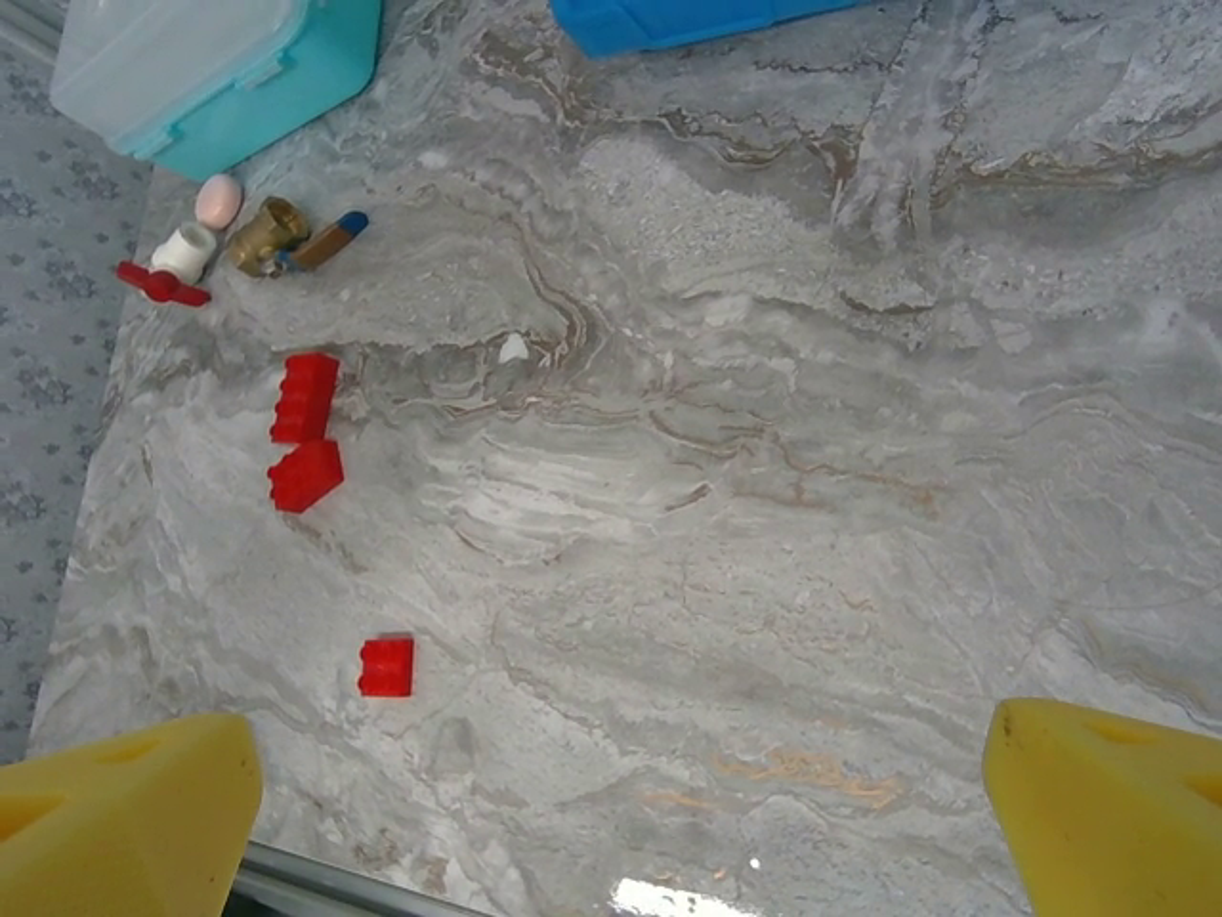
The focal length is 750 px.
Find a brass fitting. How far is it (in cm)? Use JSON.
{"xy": [277, 228], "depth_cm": 55.5}
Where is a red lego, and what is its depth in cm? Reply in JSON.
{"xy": [308, 472], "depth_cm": 48.2}
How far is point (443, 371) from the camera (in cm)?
45.7
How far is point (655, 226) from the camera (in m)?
0.393
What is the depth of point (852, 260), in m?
0.328
